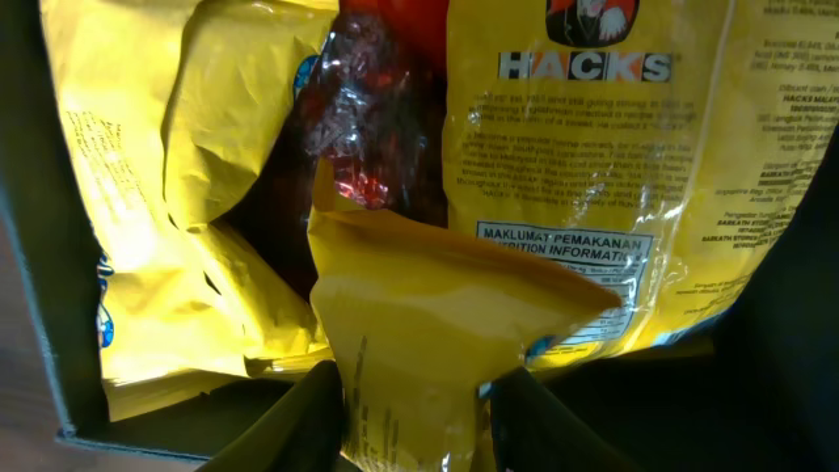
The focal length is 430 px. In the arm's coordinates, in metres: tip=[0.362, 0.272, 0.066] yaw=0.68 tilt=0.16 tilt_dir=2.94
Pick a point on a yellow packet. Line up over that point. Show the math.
Yellow packet: pixel (643, 119)
Spot straight below the gripper: (414, 390)
Offset right in the image: about 0.047 m
Offset up in the image: about 0.058 m
Image right, in the arm's axes = (cos(yaw), sin(yaw)) = (cos(0.68), sin(0.68)) = (0.778, 0.629)
Image up, in the arm's axes = (-sin(yaw), cos(yaw)) = (-0.629, 0.778)
Move = offset right * image right + offset up * image up = 0.047 * (0.778, 0.629) + 0.058 * (-0.629, 0.778) = (0.000, 0.075) m
Goal = tip + move = (0.362, 0.272) + (0.000, 0.075) = (0.362, 0.347) m
Length of the move = sqrt(0.000^2 + 0.075^2) = 0.075 m
Lined up to begin with (within 0.02 m)? 0.075 >= 0.02, so no
